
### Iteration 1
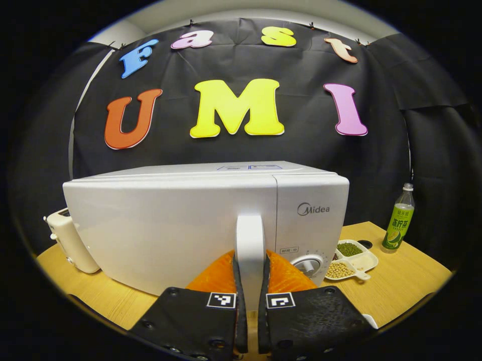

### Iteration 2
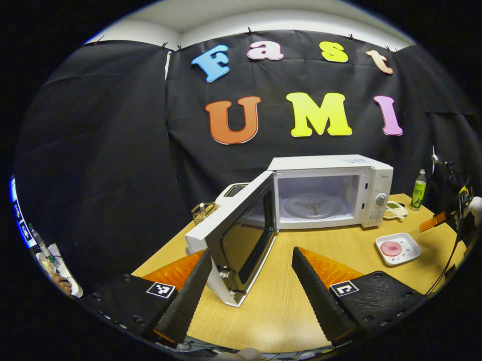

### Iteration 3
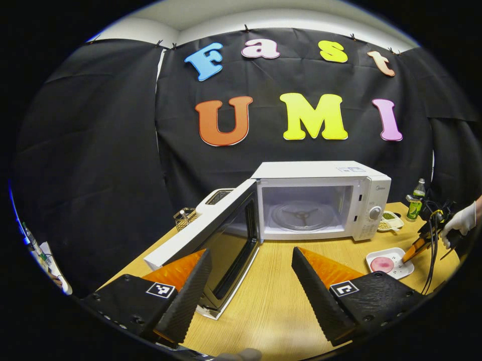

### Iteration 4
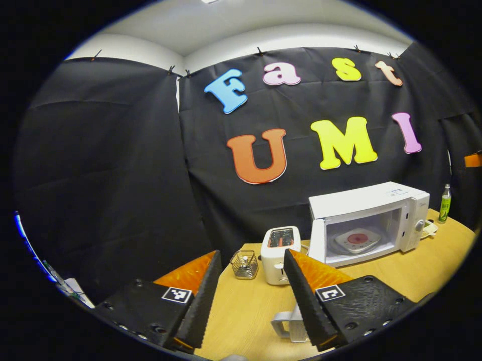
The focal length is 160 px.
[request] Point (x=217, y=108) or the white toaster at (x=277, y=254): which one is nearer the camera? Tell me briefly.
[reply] The white toaster at (x=277, y=254) is the nearer one.
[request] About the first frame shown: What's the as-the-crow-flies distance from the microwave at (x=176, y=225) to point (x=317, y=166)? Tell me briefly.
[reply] approx 533 millimeters
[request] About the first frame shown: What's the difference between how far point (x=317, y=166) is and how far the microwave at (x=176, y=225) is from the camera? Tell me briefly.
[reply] Point (x=317, y=166) is 402 millimeters farther back.
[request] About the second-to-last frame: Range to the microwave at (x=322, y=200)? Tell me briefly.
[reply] 566 millimeters, roughly.
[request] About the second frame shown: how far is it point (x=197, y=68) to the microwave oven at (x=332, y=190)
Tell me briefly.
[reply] Around 1078 millimeters, point to point.
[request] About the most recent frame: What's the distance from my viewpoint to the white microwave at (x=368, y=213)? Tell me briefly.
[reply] The white microwave at (x=368, y=213) sits about 322 millimeters away.
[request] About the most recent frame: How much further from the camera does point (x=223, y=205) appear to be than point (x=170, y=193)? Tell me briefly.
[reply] That's about 110 millimeters.
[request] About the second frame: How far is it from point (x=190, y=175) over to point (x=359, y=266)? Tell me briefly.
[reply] 900 millimeters
